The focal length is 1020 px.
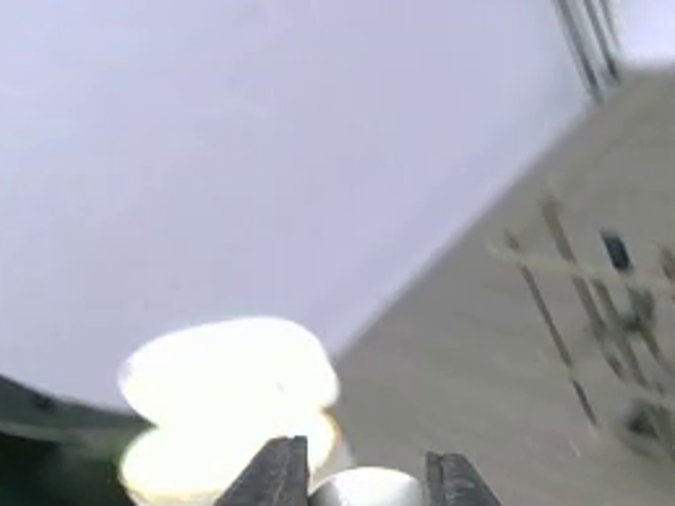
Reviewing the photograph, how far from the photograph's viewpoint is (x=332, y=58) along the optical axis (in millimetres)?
810

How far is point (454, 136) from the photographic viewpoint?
88.9cm

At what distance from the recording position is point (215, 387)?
0.770ft

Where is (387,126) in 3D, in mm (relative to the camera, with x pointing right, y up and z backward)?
(41, 101, -847)

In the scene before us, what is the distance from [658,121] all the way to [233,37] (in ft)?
1.095

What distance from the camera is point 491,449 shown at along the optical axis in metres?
0.593

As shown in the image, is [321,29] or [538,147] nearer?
[321,29]

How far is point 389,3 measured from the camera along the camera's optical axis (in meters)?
0.834

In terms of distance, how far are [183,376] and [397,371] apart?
0.477 m

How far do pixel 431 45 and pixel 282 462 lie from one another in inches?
29.83

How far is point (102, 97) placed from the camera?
0.712m

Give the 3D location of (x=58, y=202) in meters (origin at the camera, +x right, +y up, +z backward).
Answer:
(-0.187, 0.033, -0.702)

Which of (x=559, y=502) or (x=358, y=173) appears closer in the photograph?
(x=559, y=502)

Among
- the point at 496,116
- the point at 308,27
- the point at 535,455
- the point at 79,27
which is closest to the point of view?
the point at 535,455

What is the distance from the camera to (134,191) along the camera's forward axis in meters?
0.732

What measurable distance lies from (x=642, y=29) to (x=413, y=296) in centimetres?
35.8

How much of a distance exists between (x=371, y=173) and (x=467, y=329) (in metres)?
0.192

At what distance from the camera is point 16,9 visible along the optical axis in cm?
67.4

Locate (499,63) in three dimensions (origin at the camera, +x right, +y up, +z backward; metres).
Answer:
(0.142, 0.163, -0.906)

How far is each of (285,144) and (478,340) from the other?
0.731 feet

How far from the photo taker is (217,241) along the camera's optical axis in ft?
2.534

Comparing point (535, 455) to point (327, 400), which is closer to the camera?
point (327, 400)

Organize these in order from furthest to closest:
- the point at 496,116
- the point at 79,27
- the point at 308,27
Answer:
the point at 496,116
the point at 308,27
the point at 79,27
